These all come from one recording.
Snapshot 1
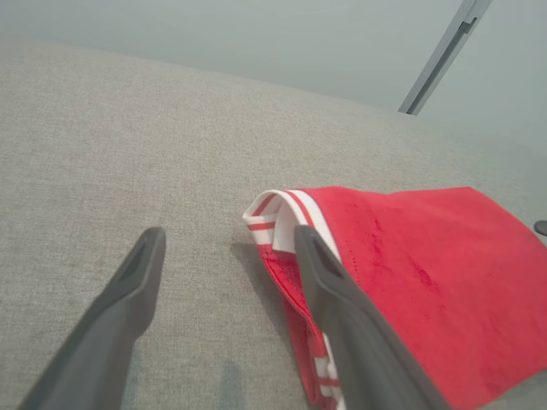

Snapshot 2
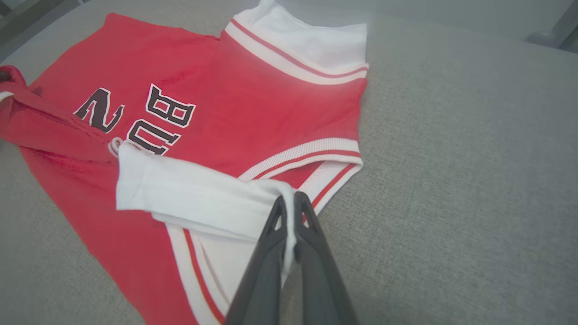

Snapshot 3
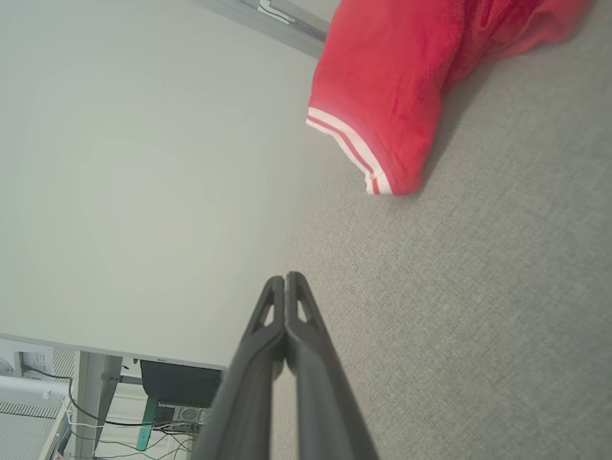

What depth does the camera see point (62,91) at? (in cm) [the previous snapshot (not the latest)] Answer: From the lens, point (62,91) is about 26.0 cm away.
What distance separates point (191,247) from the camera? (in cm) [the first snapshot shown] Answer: The depth of point (191,247) is 18.9 cm.
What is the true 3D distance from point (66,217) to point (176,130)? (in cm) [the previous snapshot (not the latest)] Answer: Measured in 3D, the distance from point (66,217) to point (176,130) is 11.4 cm.
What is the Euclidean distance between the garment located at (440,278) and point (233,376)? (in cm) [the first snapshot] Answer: Measured in 3D, the distance from the garment located at (440,278) to point (233,376) is 11.8 cm.
